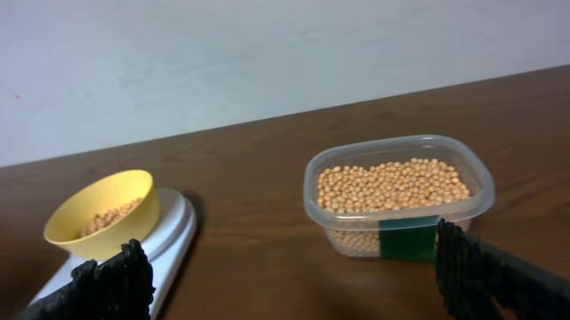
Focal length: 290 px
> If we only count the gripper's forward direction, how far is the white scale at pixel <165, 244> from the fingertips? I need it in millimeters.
~180 millimetres.
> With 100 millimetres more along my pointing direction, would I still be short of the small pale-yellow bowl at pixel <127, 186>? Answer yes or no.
Yes.
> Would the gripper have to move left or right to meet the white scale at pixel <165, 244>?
Left.
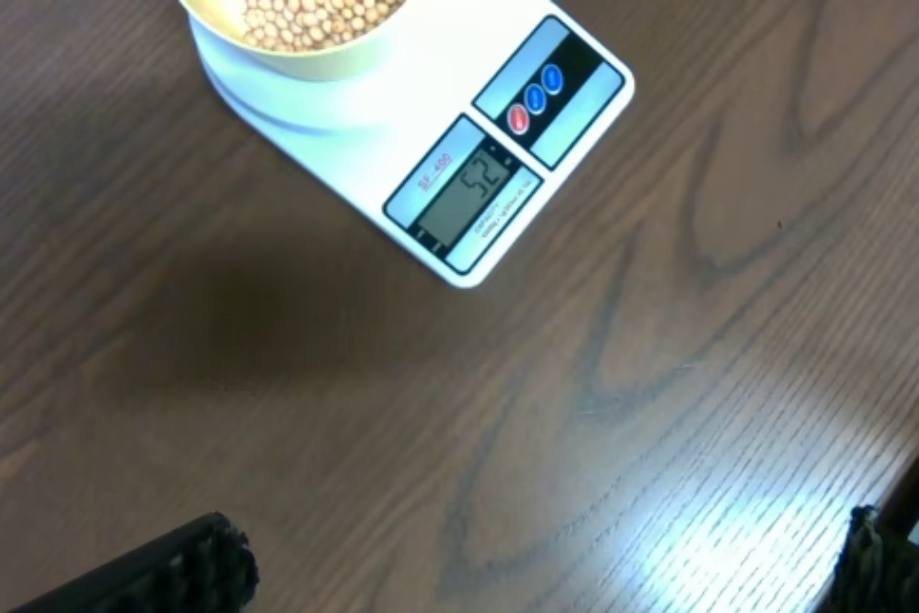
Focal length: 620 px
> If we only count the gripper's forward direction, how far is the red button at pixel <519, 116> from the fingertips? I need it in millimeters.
~275 millimetres.
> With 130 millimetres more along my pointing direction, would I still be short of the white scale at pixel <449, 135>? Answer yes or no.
Yes.
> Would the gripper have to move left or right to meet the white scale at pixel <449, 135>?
Left.
